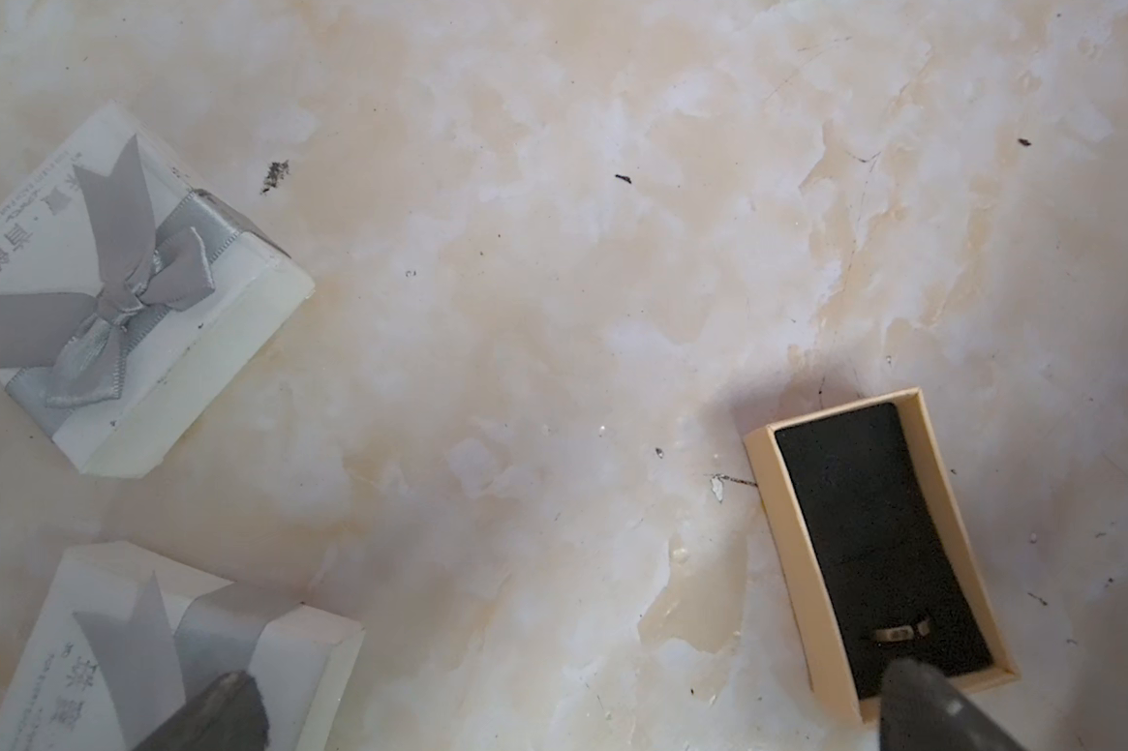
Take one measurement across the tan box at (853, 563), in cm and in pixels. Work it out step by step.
Real span: about 5.3 cm
Edge pixels: (787, 584), (965, 529)
Apparent span = sqrt((965 - 787)^2 + (584 - 529)^2) = 186 px
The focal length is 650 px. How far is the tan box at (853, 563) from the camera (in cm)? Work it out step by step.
Depth = focal length * real span / apparent span = 650 * 5.3 / 186 = 18.5 cm
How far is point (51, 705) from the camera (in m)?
0.154
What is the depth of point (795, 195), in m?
0.231
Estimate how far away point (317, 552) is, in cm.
20.0
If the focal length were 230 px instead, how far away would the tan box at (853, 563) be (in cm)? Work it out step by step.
Depth = focal length * real span / apparent span = 230 * 5.3 / 186 = 6.6 cm
